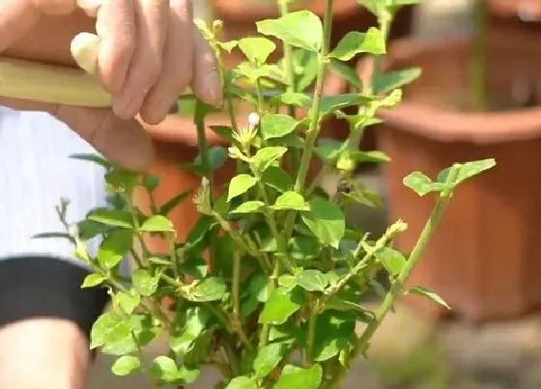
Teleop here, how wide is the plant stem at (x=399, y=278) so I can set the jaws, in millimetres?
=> 5 mm
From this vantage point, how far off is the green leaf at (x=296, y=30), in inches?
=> 29.8 in
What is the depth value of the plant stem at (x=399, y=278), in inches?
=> 30.4 in
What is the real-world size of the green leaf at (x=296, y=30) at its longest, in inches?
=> 1.3 in
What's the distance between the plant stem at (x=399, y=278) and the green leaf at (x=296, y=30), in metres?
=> 0.138 m
